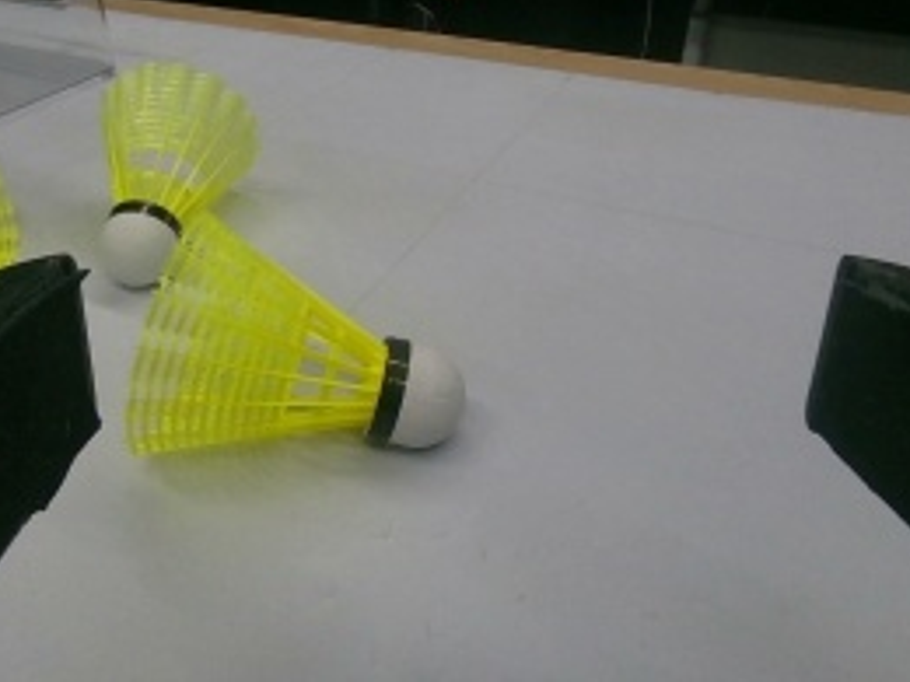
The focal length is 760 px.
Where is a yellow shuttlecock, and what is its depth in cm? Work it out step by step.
Pixel: (173, 113)
Opposite edges: (111, 173), (241, 176)
Span in the image = √((241 − 111)² + (176 − 173)²) = 130 px
Physical span ≈ 4.9 cm
Distance = focal length × physical span ÷ span in the image = 760 × 4.9 ÷ 130 = 28.6 cm
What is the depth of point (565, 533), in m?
0.18
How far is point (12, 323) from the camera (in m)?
0.07
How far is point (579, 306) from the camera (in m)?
0.26
